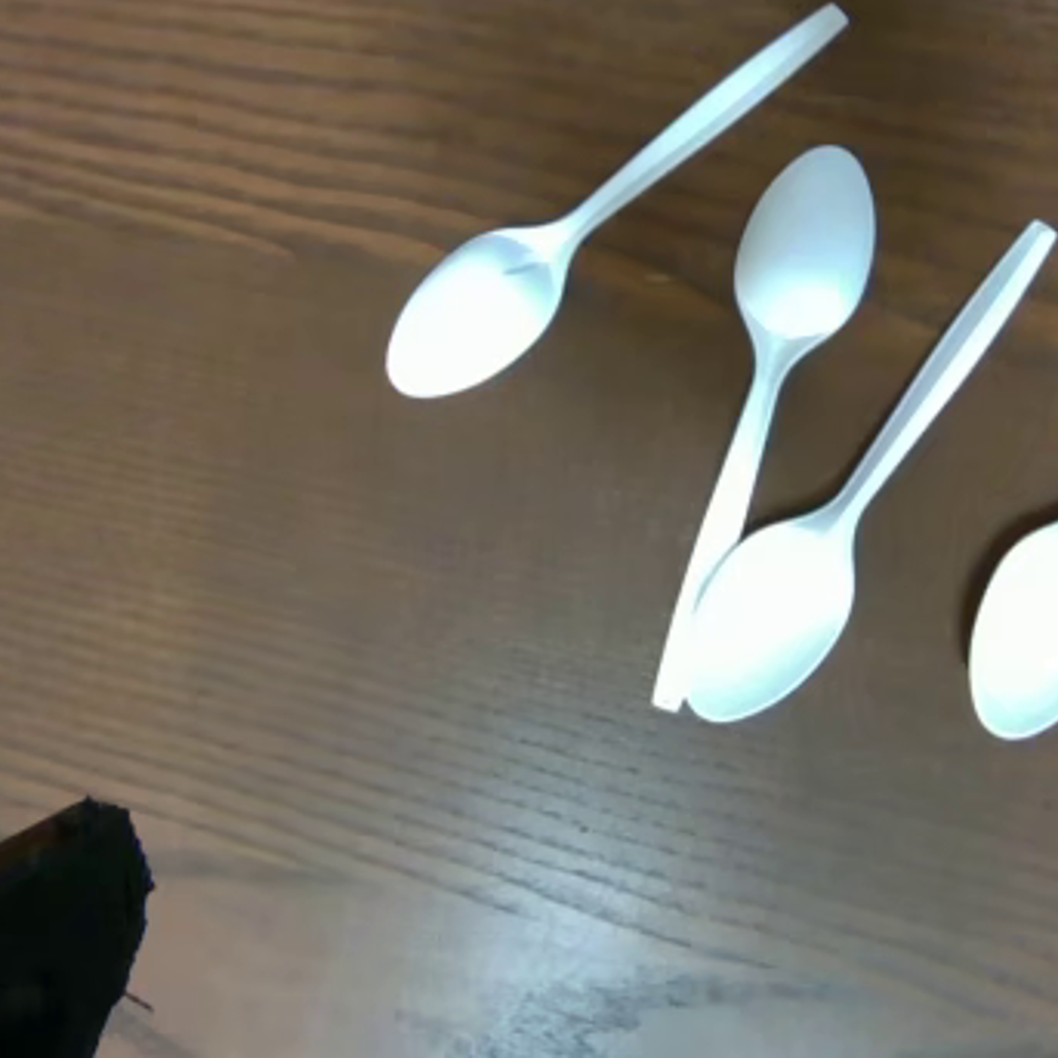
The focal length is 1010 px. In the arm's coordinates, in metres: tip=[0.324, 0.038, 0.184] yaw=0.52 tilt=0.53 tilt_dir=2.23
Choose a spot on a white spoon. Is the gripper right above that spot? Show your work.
White spoon: pixel (772, 609)
Spot straight below the gripper: (651, 666)
Offset right in the picture ≈ 0.034 m
Offset up in the picture ≈ 0.016 m
Picture right, in the arm's axes = (cos(yaw), sin(yaw)) = (cos(0.52), sin(0.52)) = (0.868, 0.497)
Picture up, in the arm's axes = (-sin(yaw), cos(yaw)) = (-0.497, 0.868)
Move = offset right × picture right + offset up × picture up = 0.034 × (0.868, 0.497) + 0.016 × (-0.497, 0.868) = (0.022, 0.031) m
New position = tip + move = (0.324, 0.038) + (0.022, 0.031) = (0.346, 0.069) m
Distance to move = √(0.022² + 0.031²) = 0.038 m
Lined up (within 0.02 m)? 0.038 ≥ 0.02, so no
